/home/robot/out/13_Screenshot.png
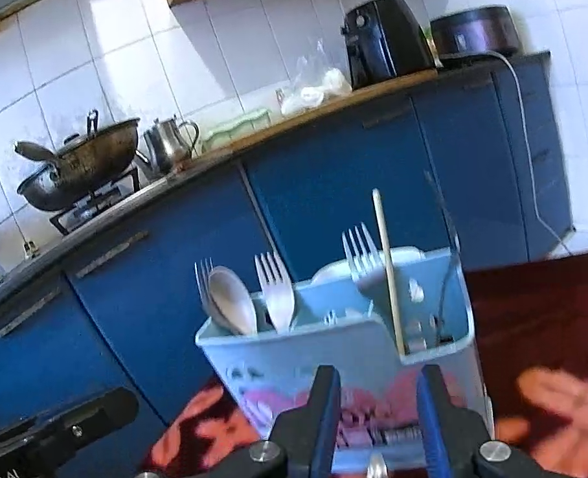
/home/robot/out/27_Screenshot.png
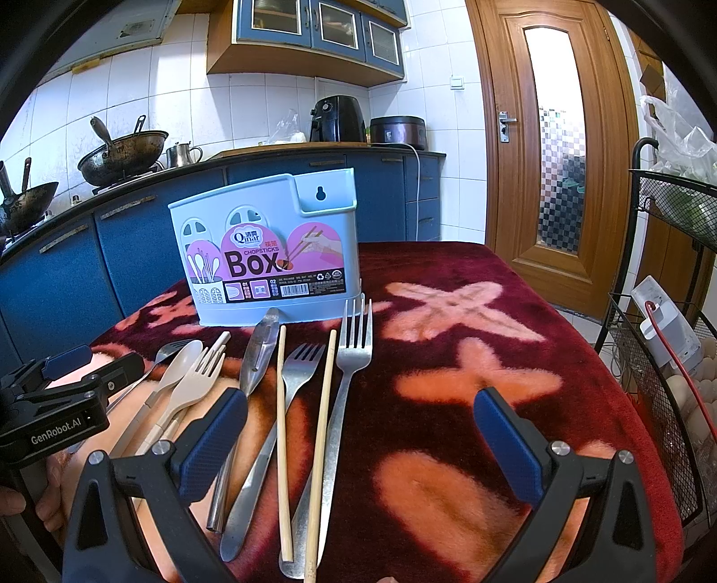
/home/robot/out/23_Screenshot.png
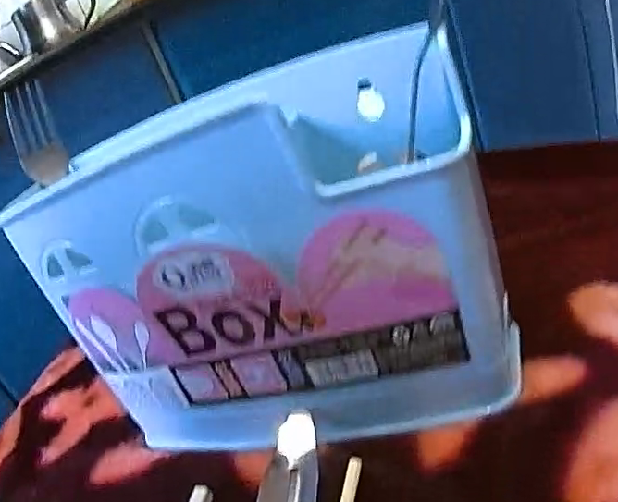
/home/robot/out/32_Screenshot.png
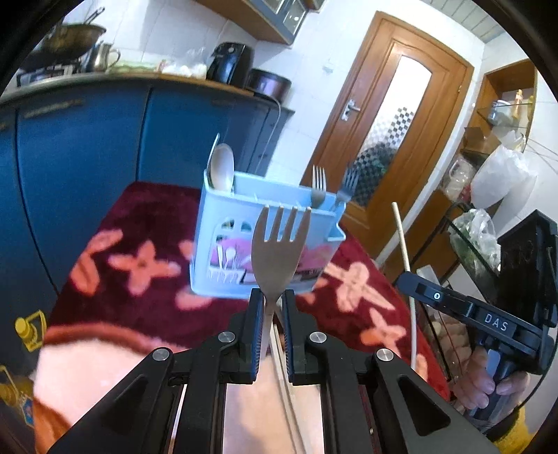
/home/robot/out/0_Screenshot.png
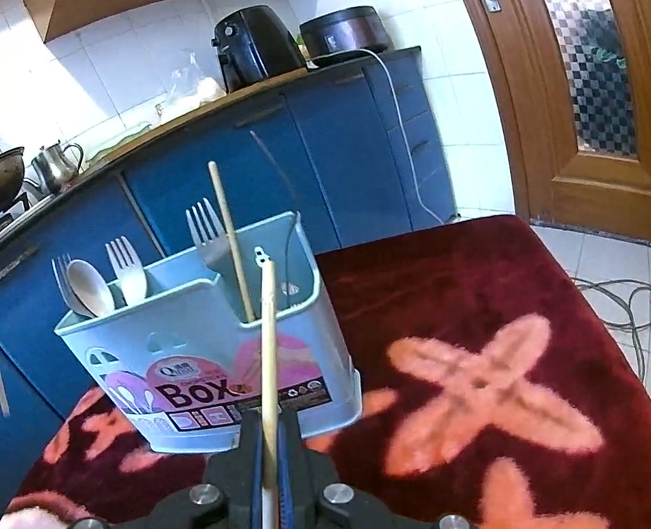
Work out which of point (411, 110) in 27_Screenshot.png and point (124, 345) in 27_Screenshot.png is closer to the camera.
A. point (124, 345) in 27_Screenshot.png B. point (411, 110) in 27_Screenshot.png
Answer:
A.
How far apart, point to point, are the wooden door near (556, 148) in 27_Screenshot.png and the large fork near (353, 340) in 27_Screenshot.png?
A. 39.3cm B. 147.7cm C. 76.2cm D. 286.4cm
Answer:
B.
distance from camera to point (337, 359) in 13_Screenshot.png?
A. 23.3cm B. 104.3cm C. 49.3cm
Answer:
A.
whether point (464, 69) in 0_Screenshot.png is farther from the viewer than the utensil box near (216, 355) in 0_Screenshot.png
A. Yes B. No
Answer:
A.
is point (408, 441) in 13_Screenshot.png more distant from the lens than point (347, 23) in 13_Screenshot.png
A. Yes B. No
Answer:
B.
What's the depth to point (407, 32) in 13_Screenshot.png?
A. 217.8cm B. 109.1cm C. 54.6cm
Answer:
B.
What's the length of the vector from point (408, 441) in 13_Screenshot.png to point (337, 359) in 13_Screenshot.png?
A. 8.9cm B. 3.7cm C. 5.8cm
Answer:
A.
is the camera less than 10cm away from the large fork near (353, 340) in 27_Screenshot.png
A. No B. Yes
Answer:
A.
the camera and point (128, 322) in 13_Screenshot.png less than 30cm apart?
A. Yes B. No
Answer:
B.
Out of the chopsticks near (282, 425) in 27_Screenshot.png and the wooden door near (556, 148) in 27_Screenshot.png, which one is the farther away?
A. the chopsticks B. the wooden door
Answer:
B.
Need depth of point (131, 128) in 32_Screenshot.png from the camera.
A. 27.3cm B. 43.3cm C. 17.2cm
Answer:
B.
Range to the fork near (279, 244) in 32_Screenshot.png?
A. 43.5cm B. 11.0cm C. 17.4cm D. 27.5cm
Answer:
B.
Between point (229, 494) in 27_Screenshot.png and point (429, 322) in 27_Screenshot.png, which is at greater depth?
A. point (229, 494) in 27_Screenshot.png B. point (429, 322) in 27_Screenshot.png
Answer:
B.
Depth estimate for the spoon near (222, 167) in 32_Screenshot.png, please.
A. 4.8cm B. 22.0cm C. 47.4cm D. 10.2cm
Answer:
B.
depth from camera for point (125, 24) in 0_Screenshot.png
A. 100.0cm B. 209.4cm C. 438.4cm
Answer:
A.
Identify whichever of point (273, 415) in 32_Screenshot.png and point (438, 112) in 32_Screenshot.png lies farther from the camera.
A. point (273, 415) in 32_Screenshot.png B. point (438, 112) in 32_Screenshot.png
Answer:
B.
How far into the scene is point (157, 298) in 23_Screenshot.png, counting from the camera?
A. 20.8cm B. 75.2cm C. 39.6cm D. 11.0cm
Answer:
A.
